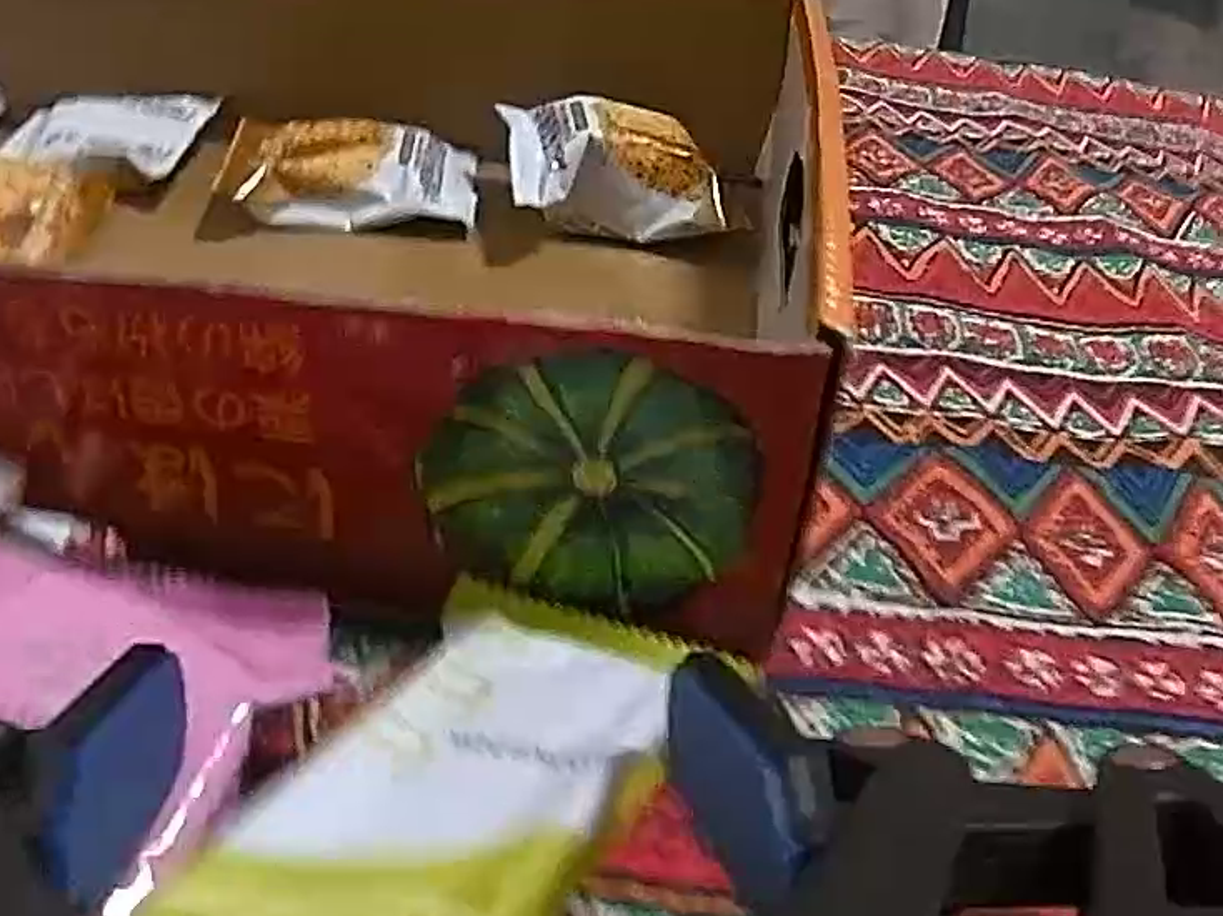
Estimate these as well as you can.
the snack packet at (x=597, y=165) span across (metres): 0.058
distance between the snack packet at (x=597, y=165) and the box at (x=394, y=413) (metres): 0.169
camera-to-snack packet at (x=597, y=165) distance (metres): 0.354
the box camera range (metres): 0.210
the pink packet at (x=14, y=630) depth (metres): 0.180
